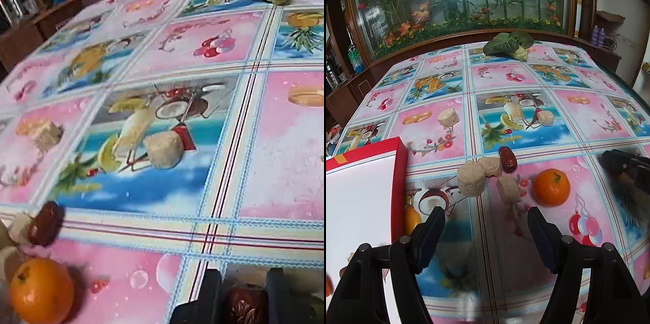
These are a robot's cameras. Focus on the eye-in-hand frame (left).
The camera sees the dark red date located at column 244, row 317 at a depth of 9.4 cm.
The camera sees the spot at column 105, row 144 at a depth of 23.5 cm.
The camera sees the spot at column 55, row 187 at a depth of 22.5 cm.
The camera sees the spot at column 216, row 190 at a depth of 16.3 cm.
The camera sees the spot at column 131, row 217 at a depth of 17.4 cm.
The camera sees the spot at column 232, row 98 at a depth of 21.3 cm.
